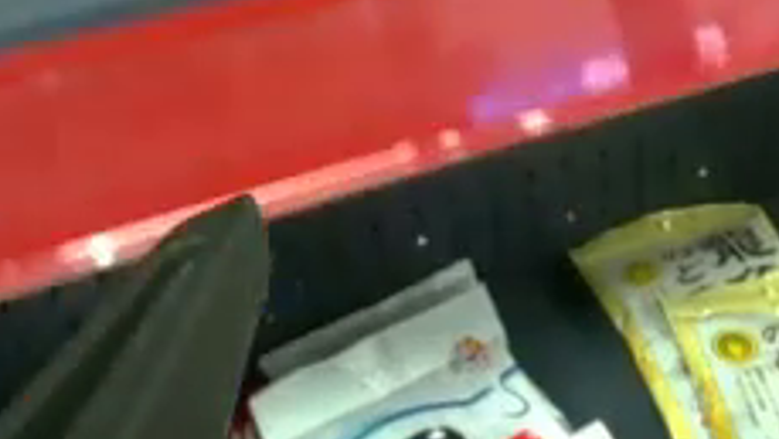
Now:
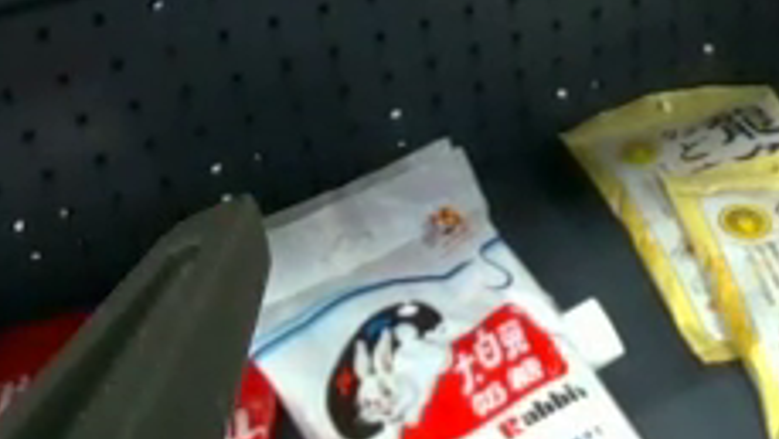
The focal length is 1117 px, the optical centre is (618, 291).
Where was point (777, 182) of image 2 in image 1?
[764, 304]
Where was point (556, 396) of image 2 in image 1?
out of view
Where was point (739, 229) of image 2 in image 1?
[729, 353]
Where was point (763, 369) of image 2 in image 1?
out of view
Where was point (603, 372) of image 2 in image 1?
out of view
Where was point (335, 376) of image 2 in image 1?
out of view
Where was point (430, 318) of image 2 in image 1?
out of view
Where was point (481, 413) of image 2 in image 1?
out of view
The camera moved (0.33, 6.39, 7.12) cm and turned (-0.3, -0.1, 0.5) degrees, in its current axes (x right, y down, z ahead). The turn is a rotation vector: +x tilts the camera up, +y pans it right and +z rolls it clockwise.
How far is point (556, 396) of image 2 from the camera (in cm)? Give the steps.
In image 1: out of view, so can't triangulate
Estimated depth: about 49.0 cm
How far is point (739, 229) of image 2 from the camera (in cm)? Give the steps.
In image 1: (729, 353)
Lens distortion: small
Without the rotation = (729, 353) rotated by (0.3, 0.1, -0.5) degrees = (731, 346)
Parallax in y = 346 - 229 = 117 px
Pixels from centre = 346 - 291 = 55 px
Depth = (focal length * move down - pixels from centre * move ahead) / parallax = (1117 * 6.39 - 55 * 7.12) / 117 = (7137.63 - 391.6) / 117 = 6746.03 / 117 = 57.7 cm
